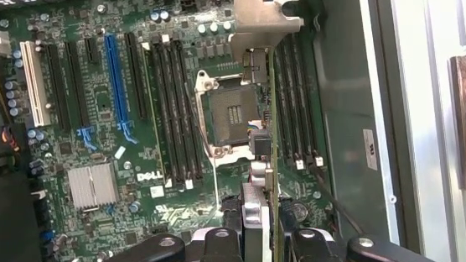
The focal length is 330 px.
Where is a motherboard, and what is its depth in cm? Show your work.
Pixel: (148, 93)
Endpoints: (27, 132), (316, 84)
Apparent size = √((316 - 27)² + (132 - 84)²) = 293 px
Physical size ≈ 30.4 cm
Distance from the camera = focal length · physical size / apparent size = 330 · 30.4 / 293 = 34.2 cm
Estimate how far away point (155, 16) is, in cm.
33.9
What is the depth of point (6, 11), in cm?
33.5
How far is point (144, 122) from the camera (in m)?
0.345
